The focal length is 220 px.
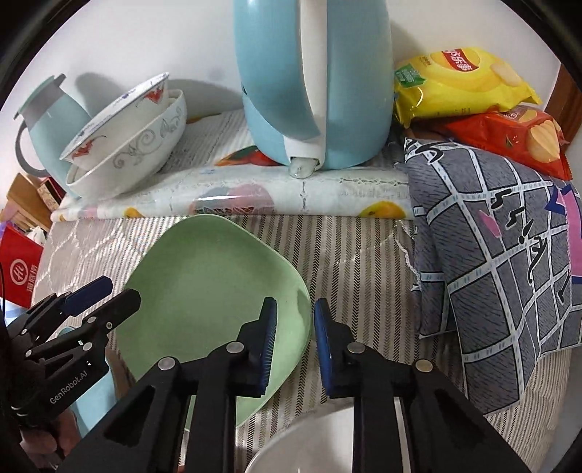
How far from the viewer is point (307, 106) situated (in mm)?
95

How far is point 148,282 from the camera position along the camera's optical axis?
0.152 m

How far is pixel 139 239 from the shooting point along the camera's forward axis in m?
0.197

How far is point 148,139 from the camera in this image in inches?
6.56

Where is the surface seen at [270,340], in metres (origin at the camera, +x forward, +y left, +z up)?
(0.086, 0.010, -0.038)

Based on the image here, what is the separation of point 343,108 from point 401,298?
142mm

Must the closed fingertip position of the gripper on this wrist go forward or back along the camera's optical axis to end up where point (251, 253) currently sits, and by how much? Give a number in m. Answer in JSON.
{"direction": "forward", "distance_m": 0.021}

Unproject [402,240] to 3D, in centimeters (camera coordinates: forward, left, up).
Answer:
(16.4, -8.5, 0.6)

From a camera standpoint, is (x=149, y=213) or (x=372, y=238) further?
(x=149, y=213)

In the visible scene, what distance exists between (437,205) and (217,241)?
15.0 centimetres

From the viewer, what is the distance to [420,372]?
0.061 meters

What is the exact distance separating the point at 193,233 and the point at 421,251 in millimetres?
165

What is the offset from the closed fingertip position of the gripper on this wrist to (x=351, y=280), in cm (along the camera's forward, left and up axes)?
(2.7, -3.9, 1.3)

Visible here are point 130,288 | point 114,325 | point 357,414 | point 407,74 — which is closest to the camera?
point 357,414

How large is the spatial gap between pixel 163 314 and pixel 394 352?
17.8 centimetres

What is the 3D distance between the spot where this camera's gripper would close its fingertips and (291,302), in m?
0.007

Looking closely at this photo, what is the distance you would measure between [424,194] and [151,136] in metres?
0.240

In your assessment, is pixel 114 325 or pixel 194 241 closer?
pixel 114 325

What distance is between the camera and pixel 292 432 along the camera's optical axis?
73 mm

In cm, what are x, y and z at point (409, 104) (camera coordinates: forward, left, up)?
(15.9, -10.7, 13.5)

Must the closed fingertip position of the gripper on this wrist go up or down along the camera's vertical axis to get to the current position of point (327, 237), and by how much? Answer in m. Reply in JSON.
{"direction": "up", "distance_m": 0.044}

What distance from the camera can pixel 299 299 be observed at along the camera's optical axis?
0.130m

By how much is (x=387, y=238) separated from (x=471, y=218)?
0.076 meters

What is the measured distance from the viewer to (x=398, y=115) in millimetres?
167

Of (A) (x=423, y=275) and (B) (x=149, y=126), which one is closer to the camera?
(A) (x=423, y=275)

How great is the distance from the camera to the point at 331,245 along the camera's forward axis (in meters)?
0.169

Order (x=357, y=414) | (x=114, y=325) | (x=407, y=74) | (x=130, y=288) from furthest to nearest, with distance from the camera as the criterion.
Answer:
(x=407, y=74)
(x=130, y=288)
(x=114, y=325)
(x=357, y=414)
